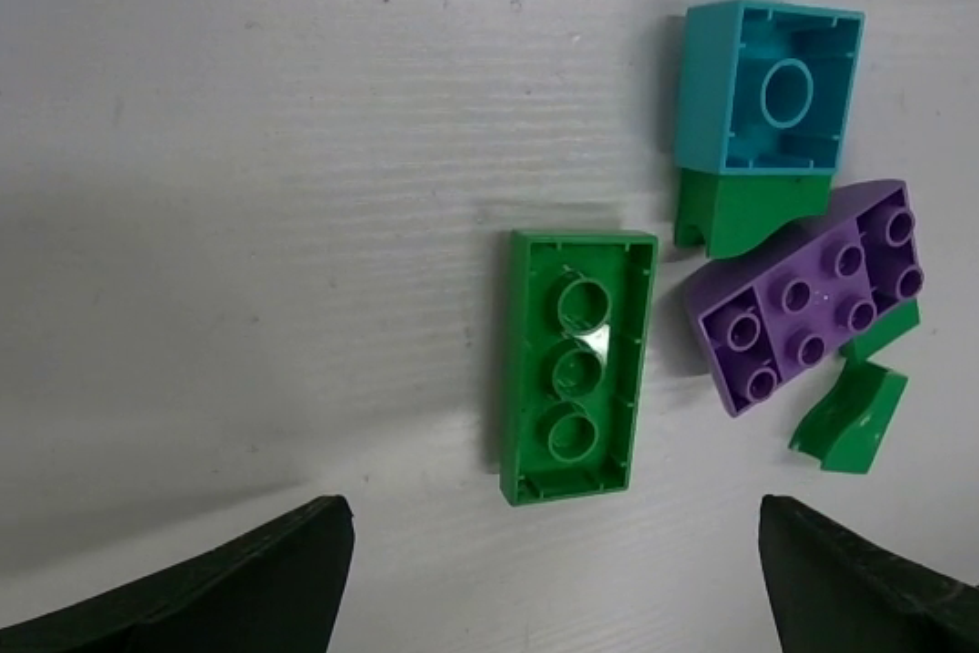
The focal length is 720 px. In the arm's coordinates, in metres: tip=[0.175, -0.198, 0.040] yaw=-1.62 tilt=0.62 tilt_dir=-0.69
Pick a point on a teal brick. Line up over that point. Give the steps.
Teal brick: at (772, 93)
Going straight down, the gripper lands at: (512, 465)
Gap right in the picture ≈ 0.058 m
Gap up in the picture ≈ 0.080 m
Picture right, in the arm's axes = (cos(yaw), sin(yaw)) = (cos(-1.62), sin(-1.62)) = (-0.049, -0.999)
Picture up, in the arm's axes = (-sin(yaw), cos(yaw)) = (0.999, -0.049)
Move = gap right × picture right + gap up × picture up = 0.058 × (-0.049, -0.999) + 0.080 × (0.999, -0.049) = (0.077, -0.062) m
Goal = tip + move = (0.175, -0.198) + (0.077, -0.062) = (0.252, -0.260) m
Distance to move = √(0.077² + (-0.062)²) = 0.099 m
Already lined up (within 0.02 m)? 0.099 ≥ 0.02, so no
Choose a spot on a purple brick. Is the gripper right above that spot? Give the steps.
Purple brick: at (810, 296)
Going straight down, the gripper lands at: (512, 465)
Gap right in the picture ≈ 0.070 m
Gap up in the picture ≈ 0.037 m
Picture right, in the arm's axes = (cos(yaw), sin(yaw)) = (cos(-1.62), sin(-1.62)) = (-0.049, -0.999)
Picture up, in the arm's axes = (-sin(yaw), cos(yaw)) = (0.999, -0.049)
Move = gap right × picture right + gap up × picture up = 0.070 × (-0.049, -0.999) + 0.037 × (0.999, -0.049) = (0.034, -0.072) m
Goal = tip + move = (0.175, -0.198) + (0.034, -0.072) = (0.209, -0.270) m
Distance to move = √(0.034² + (-0.072)²) = 0.080 m
Lined up (within 0.02 m)? 0.080 ≥ 0.02, so no
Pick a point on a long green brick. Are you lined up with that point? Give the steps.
Long green brick: at (573, 367)
Going straight down, the gripper lands at: (512, 465)
Gap right in the picture ≈ 0.016 m
Gap up in the picture ≈ 0.022 m
Picture right, in the arm's axes = (cos(yaw), sin(yaw)) = (cos(-1.62), sin(-1.62)) = (-0.049, -0.999)
Picture up, in the arm's axes = (-sin(yaw), cos(yaw)) = (0.999, -0.049)
Move = gap right × picture right + gap up × picture up = 0.016 × (-0.049, -0.999) + 0.022 × (0.999, -0.049) = (0.021, -0.017) m
Goal = tip + move = (0.175, -0.198) + (0.021, -0.017) = (0.196, -0.215) m
Distance to move = √(0.021² + (-0.017)²) = 0.027 m
Lined up (within 0.02 m)? 0.027 ≥ 0.02, so no
